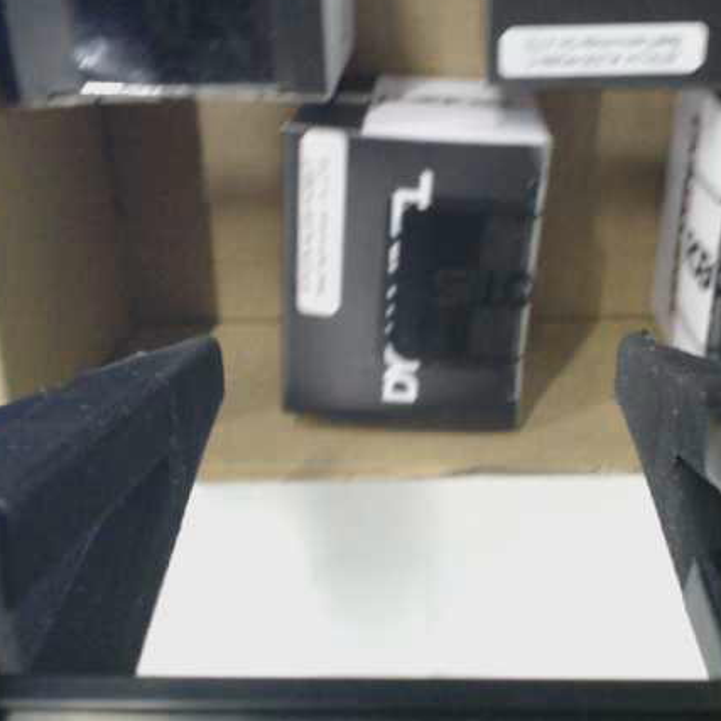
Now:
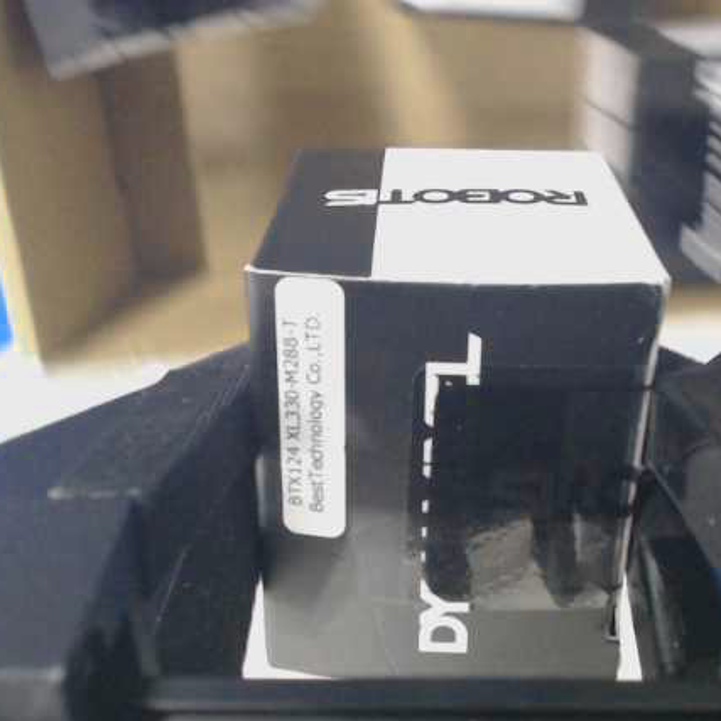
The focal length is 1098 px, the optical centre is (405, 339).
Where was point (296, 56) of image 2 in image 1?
hidden
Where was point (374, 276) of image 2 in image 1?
moved
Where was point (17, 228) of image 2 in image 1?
[5, 353]
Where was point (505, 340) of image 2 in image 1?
moved
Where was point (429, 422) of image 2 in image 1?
moved
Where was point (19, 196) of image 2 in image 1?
[9, 309]
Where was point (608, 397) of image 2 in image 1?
moved
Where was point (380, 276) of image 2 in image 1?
moved
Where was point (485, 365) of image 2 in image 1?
moved
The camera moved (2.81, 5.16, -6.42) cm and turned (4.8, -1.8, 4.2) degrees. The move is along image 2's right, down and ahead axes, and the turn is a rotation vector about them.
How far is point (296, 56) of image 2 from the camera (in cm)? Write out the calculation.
Same point in image 1: hidden, so can't triangulate
Depth by eye ≈ 30.7 cm
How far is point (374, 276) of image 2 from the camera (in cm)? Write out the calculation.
Same point in image 1: it moved, so can't triangulate
Depth by eye ≈ 11.5 cm
